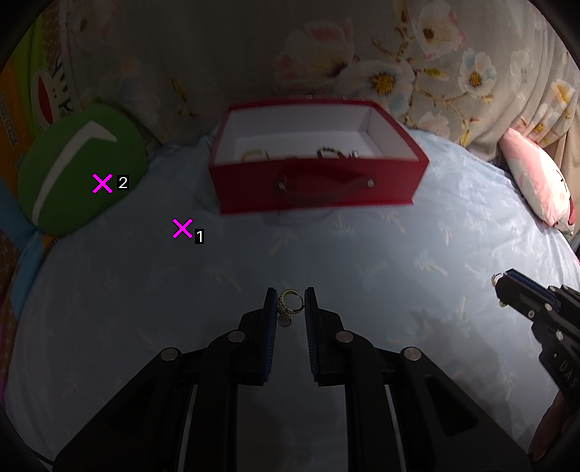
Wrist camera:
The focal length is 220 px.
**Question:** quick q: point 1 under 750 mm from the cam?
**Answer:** Yep

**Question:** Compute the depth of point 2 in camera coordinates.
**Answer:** 334 mm

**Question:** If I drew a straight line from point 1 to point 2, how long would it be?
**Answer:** 254 mm

